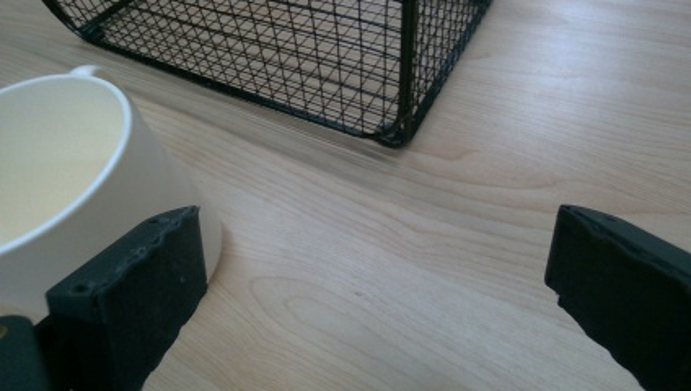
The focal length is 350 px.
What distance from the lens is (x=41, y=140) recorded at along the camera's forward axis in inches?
5.98

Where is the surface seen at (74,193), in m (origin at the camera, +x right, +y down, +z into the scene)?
(-0.130, -0.002, 0.169)

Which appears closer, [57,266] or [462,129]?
[57,266]

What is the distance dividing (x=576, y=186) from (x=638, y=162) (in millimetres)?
41

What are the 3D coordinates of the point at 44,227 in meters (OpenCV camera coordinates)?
(-0.085, 0.009, 0.100)

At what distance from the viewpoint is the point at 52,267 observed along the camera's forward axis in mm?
108

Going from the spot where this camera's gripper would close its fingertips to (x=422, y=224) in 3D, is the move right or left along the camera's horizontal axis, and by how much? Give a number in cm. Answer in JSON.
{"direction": "right", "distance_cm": 3.4}

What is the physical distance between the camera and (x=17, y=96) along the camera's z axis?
139 millimetres

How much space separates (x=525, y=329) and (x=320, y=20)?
262mm

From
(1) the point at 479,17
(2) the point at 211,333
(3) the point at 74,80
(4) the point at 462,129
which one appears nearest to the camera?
(3) the point at 74,80

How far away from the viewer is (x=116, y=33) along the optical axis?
1.041ft

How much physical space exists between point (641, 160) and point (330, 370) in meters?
0.207

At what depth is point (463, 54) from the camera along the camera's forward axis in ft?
0.863

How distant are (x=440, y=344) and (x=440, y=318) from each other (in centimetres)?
1.1

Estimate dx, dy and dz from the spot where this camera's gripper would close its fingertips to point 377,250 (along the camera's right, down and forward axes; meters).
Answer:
(0.008, 0.020, 0.072)

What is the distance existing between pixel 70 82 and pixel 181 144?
0.329 feet

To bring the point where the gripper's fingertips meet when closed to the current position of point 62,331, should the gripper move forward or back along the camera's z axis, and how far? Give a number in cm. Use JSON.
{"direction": "back", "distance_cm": 5.7}

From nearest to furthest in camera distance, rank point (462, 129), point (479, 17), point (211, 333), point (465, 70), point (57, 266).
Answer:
point (57, 266), point (211, 333), point (462, 129), point (465, 70), point (479, 17)

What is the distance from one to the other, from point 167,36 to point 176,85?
6.7 cm

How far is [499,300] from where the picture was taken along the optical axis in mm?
166

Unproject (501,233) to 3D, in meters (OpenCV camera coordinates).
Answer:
(0.082, 0.019, 0.184)

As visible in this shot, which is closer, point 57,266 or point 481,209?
point 57,266

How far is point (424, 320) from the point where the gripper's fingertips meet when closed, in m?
0.077

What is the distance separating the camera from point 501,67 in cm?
25.2

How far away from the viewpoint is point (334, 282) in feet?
0.581

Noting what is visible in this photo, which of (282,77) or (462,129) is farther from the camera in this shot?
(282,77)

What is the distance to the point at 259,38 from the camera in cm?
29.2
